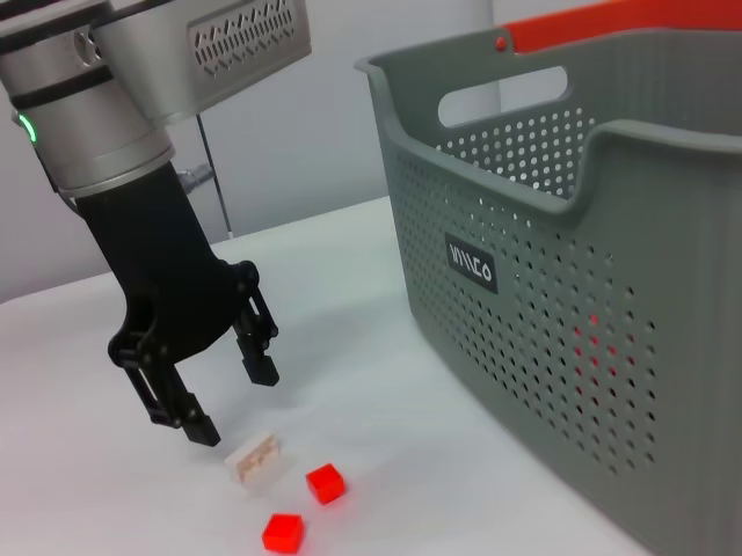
**Quick question, how long is the small white block @ x=261, y=448 in mm? A rough figure will do.**
36 mm

**Not the pixel distance, the real one: how far is the red block @ x=326, y=481 from the small white block @ x=261, y=448 in mm? A rough figure will do.**
59 mm

**For my lab report, what is the width of the red block @ x=326, y=481 in mm? A rough figure will do.**
18 mm

**Planning a pinch grasp on the small white block @ x=261, y=448: how wide is it in mm? A rough figure will do.**
18 mm

